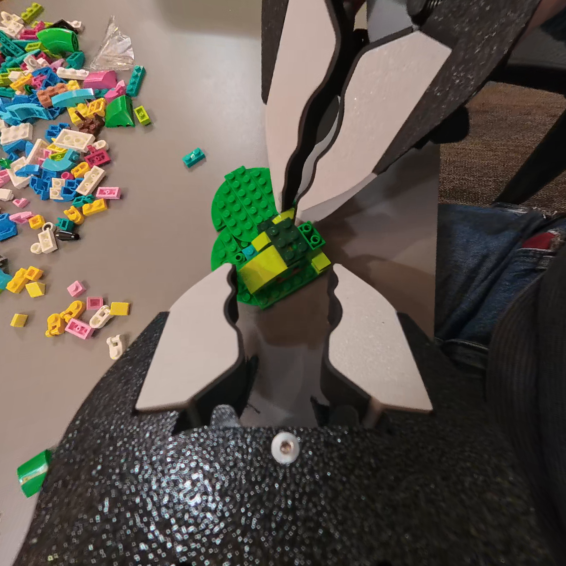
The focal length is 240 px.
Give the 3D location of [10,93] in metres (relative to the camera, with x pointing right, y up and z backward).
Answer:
(-0.241, 0.167, -0.210)

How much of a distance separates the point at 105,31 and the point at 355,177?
31.4cm

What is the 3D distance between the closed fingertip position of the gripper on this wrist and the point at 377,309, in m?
0.066

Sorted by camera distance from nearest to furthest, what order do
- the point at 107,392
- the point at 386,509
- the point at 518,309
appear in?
the point at 386,509, the point at 107,392, the point at 518,309

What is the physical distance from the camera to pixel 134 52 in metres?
0.222

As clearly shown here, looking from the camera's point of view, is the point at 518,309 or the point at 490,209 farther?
the point at 490,209

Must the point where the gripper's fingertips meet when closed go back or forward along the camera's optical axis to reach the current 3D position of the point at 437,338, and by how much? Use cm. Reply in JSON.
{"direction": "forward", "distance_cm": 11.2}

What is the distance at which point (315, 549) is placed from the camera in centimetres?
3.8

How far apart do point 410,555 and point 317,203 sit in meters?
0.119

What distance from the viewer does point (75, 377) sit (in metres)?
0.145

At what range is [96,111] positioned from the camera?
19.5 cm

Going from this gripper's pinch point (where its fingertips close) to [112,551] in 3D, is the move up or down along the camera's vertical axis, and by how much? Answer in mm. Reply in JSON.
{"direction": "down", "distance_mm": 51}

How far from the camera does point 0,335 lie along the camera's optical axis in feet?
0.511

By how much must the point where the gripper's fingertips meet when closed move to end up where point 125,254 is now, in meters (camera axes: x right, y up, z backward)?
(-0.110, 0.011, -0.022)

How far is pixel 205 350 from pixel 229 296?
0.093 ft

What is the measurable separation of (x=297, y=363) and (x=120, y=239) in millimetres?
150

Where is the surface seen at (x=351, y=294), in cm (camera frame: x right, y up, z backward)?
(2.9, -0.5, -10.2)

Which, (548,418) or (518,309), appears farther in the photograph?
(518,309)

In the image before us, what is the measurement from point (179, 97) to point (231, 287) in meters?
0.199

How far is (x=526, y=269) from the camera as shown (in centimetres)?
20.9

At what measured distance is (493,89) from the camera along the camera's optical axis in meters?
1.051

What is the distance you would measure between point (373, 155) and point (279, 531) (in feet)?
0.385

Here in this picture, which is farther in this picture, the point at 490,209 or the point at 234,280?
the point at 490,209

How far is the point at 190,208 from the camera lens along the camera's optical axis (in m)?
0.172

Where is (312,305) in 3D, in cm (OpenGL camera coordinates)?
(1.8, -1.4, -14.7)

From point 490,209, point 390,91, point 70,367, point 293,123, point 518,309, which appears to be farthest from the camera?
point 490,209

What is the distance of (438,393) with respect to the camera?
0.064 m
